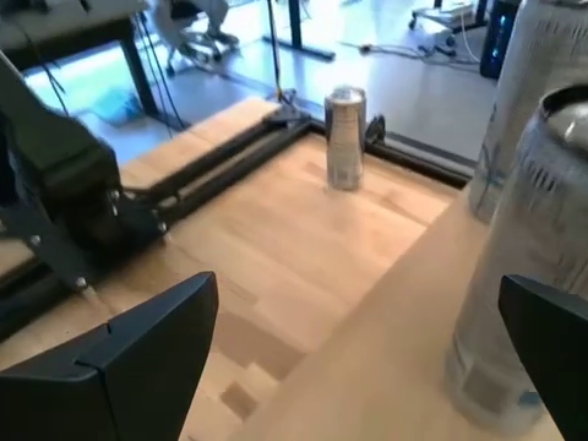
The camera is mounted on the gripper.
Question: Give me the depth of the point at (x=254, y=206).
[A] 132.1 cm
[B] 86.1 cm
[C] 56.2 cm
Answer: [C]

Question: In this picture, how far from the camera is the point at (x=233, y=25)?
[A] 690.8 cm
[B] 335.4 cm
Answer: [B]

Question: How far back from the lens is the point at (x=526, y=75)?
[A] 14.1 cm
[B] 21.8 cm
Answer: [B]

